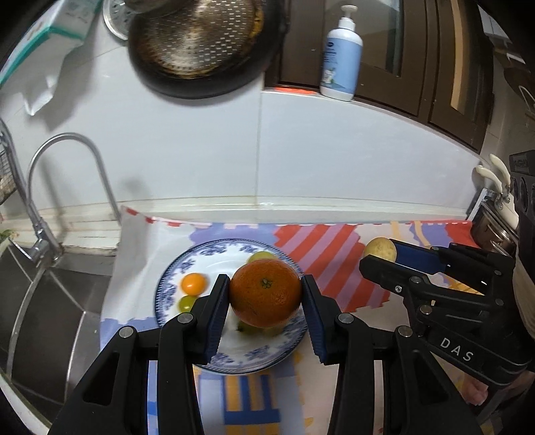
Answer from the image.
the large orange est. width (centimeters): 3.9
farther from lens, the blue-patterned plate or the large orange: blue-patterned plate
